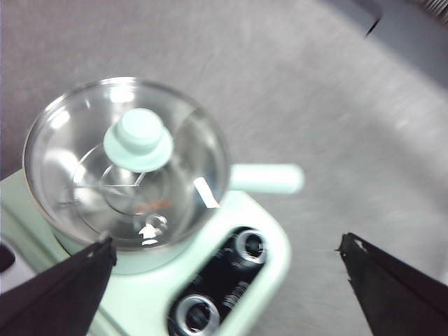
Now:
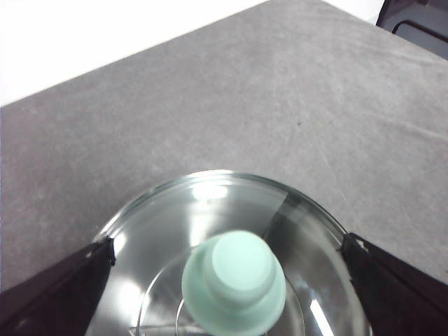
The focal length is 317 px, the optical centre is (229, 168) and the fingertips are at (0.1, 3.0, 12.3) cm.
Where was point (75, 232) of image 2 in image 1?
[8, 134]
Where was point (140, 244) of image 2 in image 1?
[73, 126]
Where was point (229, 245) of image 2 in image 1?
[134, 115]
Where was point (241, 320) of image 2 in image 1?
[143, 161]
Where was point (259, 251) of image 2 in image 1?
[153, 119]
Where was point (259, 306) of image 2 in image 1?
[154, 153]
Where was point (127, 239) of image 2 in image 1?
[65, 120]
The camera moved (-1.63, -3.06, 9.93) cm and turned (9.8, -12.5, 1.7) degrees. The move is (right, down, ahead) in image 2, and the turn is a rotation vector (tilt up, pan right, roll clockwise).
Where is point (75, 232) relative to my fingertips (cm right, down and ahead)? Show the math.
In image 1: (8, 134)
Lens distortion: small
Corrected for the turn = (8, 134) rotated by (-9.8, 12.5, -1.7) degrees = (99, 194)
Disparity in y = 194 - 232 = -38 px
Pixels from centre = 194 - 168 = 26 px
Depth = (focal length * move down - pixels from centre * move ahead) / disparity = (317 * (-3.06) - 26 * 9.93) / (-38) = (-970.02 - 258.18) / (-38) = -1228.2 / (-38) = 32.3 cm
Right of the camera = (x - centre x) * depth / focal length = (75 - 229) * 32.3 / 317 = -15.7 cm
Down from the camera = (y - centre y) * depth / focal length = (232 - 168) * 32.3 / 317 = 6.5 cm
Offset = (right, down, depth) - fingertips = (-15.7, 6.5, 32.3) - (0.1, 3.0, 12.3) = (-15.8, 3.5, 20.0) cm
Between the fingers? no
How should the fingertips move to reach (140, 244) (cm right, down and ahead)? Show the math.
In image 1: (73, 126)
Lens distortion: small
Corrected for the turn = (73, 126) rotated by (-9.8, 12.5, -1.7) degrees = (152, 185)
Disparity in y = 185 - 244 = -59 px
Pixels from centre = 185 - 168 = 17 px
Depth = (focal length * move down - pixels from centre * move ahead) / disparity = (317 * (-3.06) - 17 * 9.93) / (-59) = (-970.02 - 168.81) / (-59) = -1138.83 / (-59) = 19.3 cm
Right of the camera = (x - centre x) * depth / focal length = (140 - 229) * 19.3 / 317 = -5.4 cm
Down from the camera = (y - centre y) * depth / focal length = (244 - 168) * 19.3 / 317 = 4.6 cm
Offset = (right, down, depth) - fingertips = (-5.4, 4.6, 19.3) - (0.1, 3.0, 12.3) = (-5.5, 1.6, 7.0) cm
Between the fingers? no
